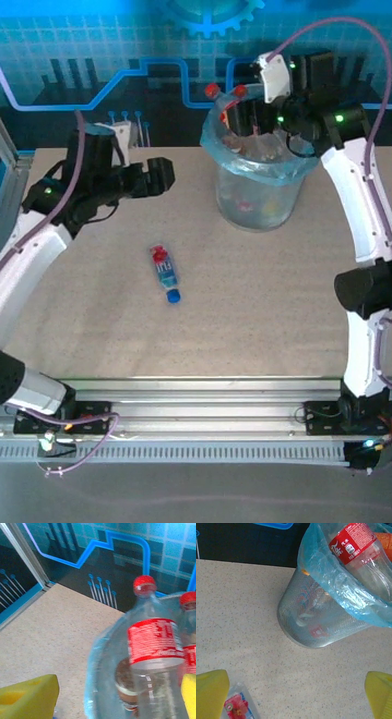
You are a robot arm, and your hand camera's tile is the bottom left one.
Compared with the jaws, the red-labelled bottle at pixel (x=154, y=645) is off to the right.
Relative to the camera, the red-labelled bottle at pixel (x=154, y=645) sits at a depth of 16.9 cm.
